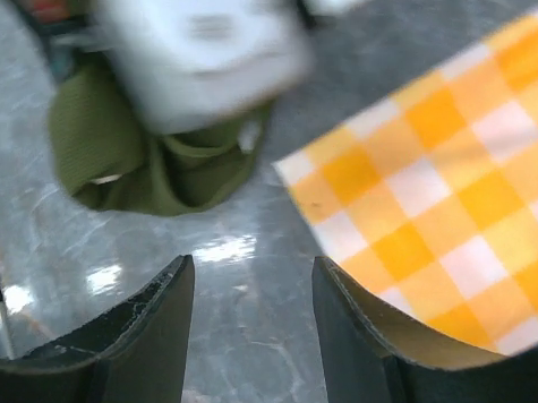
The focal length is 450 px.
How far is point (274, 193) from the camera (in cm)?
25.1
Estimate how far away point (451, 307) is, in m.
0.234
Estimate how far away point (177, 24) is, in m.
0.097
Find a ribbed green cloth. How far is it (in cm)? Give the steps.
Pixel: (173, 176)
Edge pixels: (48, 117), (247, 177)
Span in the image = √((247 - 48)² + (177 - 117)²) = 208 px
Physical span ≈ 10.6 cm
Depth = focal length · physical span / span in the image = 450 · 10.6 / 208 = 22.9 cm
